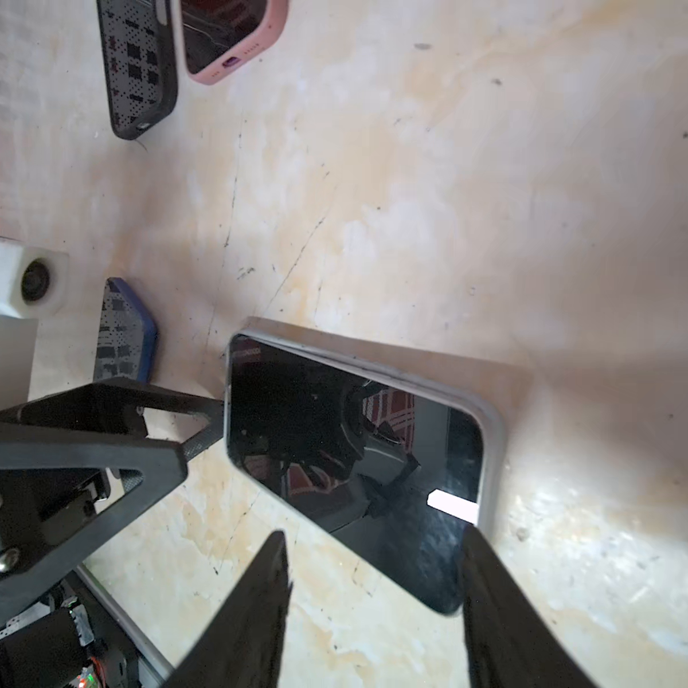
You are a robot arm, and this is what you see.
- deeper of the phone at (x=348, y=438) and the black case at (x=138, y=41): the black case
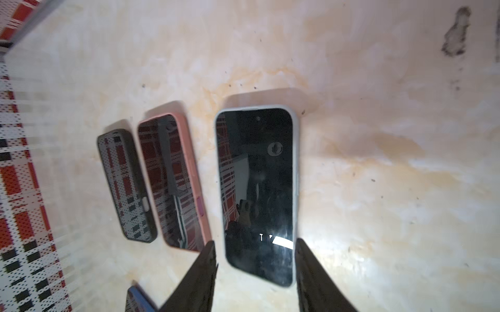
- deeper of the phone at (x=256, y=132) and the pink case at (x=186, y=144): the pink case
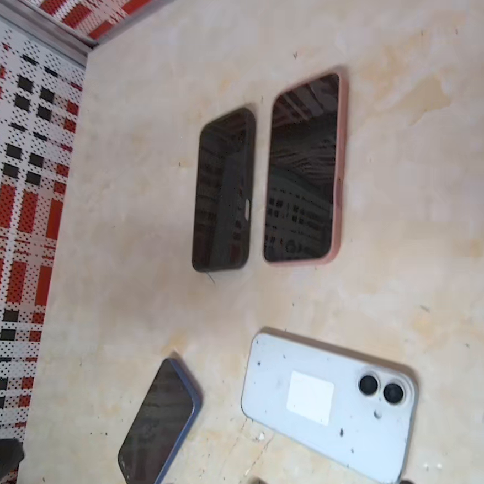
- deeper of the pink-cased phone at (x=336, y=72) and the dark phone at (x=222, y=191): the dark phone
